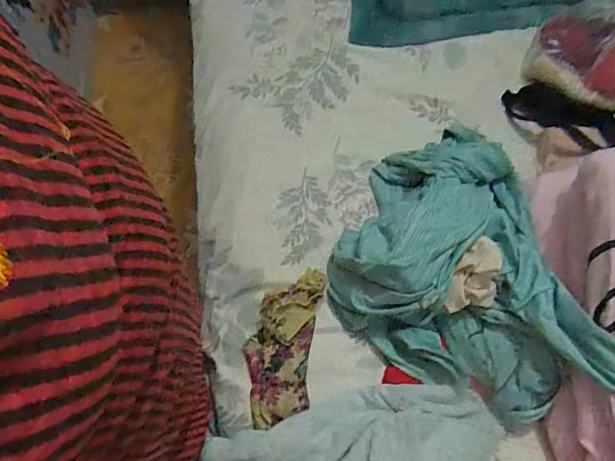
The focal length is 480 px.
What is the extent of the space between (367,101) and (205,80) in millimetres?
329

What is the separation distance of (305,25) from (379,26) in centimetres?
18.9

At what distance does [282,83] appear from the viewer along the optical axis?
0.914 meters

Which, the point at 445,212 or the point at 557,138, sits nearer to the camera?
the point at 445,212

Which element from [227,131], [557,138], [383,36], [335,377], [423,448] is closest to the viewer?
[423,448]

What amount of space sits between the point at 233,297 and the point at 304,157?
0.896 ft

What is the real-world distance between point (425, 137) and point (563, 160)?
0.771 feet

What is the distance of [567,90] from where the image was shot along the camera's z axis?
2.804ft

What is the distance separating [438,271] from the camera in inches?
25.51

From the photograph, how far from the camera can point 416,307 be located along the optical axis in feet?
2.196

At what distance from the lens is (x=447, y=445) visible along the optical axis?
0.645 meters

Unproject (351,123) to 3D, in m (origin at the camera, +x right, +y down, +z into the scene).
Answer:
(0.081, -0.199, 0.893)

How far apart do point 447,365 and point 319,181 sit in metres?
0.364

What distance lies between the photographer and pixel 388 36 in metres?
1.051

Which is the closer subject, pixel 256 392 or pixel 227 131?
pixel 256 392

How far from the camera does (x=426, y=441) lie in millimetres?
645

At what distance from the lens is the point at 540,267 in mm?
658

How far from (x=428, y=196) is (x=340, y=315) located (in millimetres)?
223

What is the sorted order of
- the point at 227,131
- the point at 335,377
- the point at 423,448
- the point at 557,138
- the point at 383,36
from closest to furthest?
the point at 423,448, the point at 335,377, the point at 557,138, the point at 227,131, the point at 383,36

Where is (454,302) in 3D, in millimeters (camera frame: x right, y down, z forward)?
(206, 101, 670)

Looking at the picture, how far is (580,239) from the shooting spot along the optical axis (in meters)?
0.614

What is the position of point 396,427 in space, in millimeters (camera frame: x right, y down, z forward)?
(121, 268, 654)
